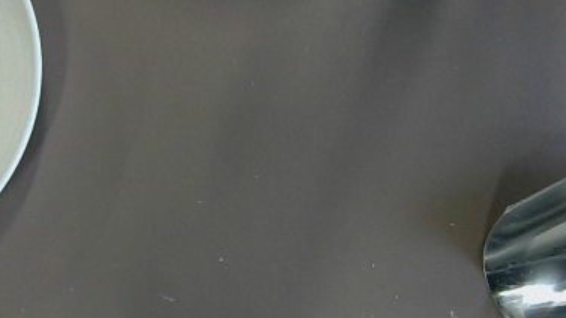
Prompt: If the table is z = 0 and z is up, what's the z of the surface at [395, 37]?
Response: 0.0 cm.

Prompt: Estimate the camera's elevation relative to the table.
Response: 34.7 cm.

